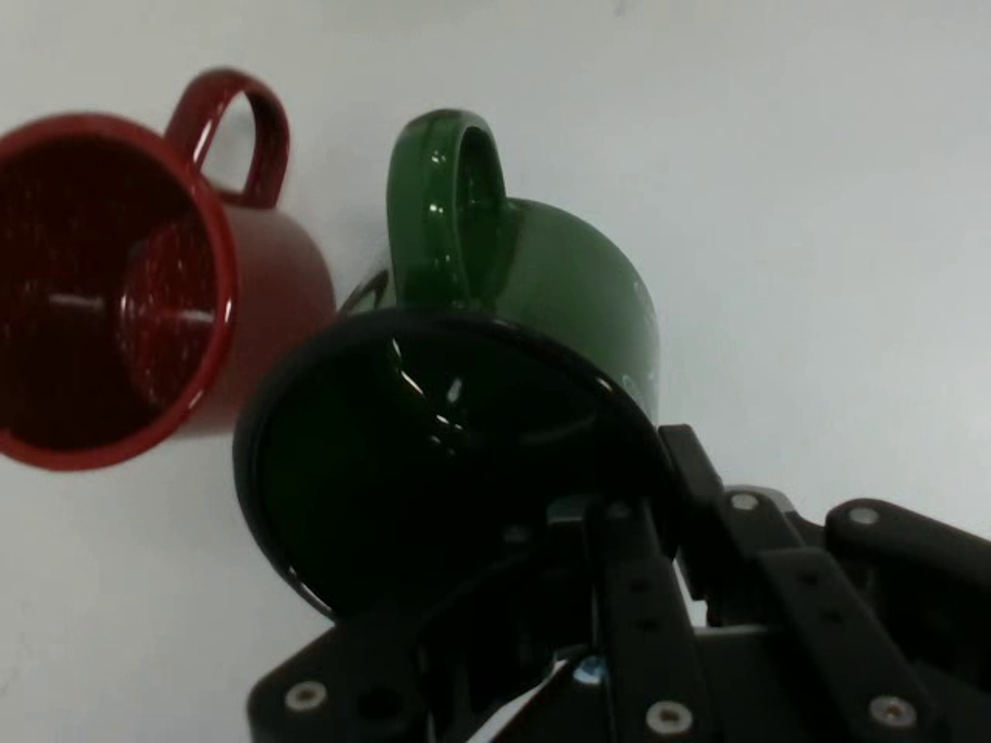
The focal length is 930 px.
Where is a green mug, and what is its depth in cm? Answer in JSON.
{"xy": [476, 390], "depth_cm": 23.2}
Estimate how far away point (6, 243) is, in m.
0.282
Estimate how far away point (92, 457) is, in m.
0.246
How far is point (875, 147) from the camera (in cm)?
29.6
